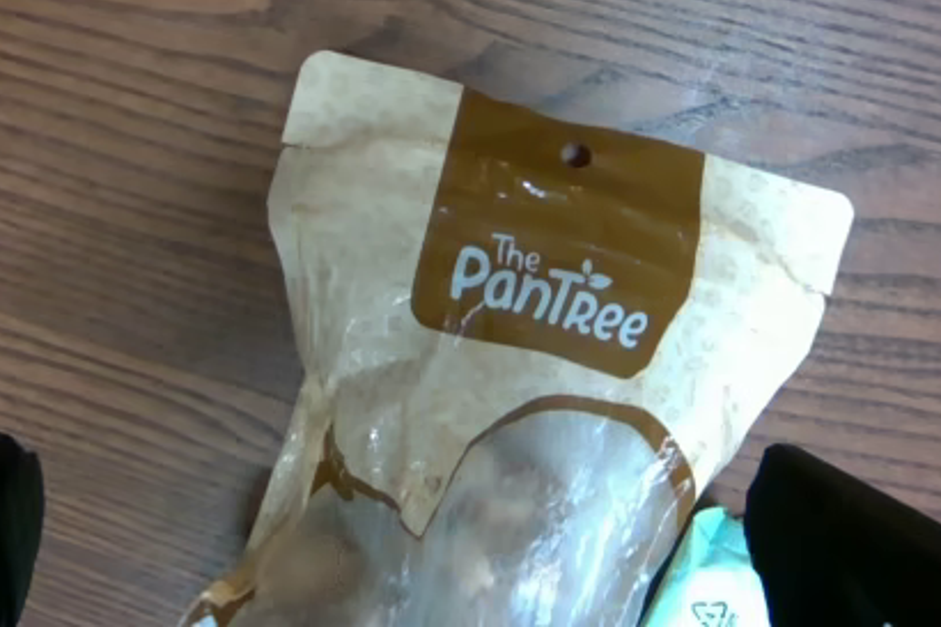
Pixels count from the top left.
Prompt: To drag the pale green wipes packet located at (x=717, y=559) away from the brown PanTree pouch located at (x=558, y=279), should I pull it rightward in the picture?
Response: yes

Prompt: Should an alarm that triggers when the brown PanTree pouch located at (x=558, y=279) is left of the gripper in the camera view stay silent?
Response: yes

